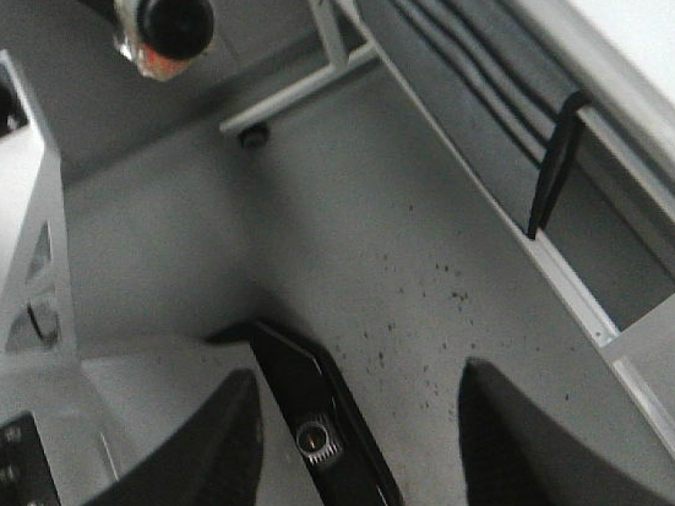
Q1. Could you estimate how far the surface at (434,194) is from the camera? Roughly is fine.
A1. 114 cm

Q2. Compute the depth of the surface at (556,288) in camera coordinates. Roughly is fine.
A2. 68 cm

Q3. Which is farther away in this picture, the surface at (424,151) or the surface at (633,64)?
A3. The surface at (424,151)

